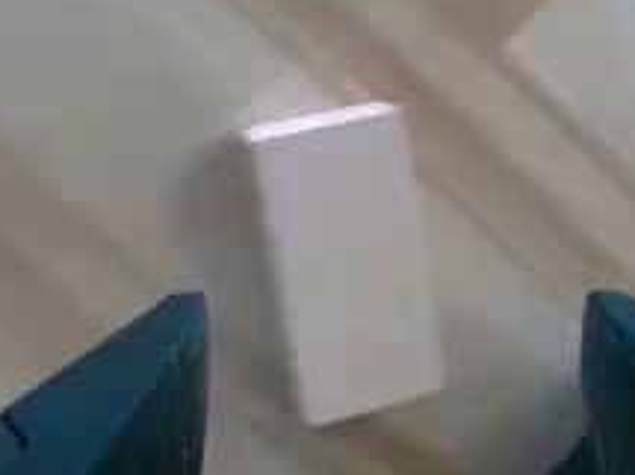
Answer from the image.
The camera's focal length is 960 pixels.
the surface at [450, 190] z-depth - 21 cm.
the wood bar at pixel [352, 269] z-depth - 19 cm.
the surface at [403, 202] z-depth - 19 cm.
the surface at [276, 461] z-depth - 22 cm.
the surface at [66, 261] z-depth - 20 cm.
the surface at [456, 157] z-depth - 21 cm.
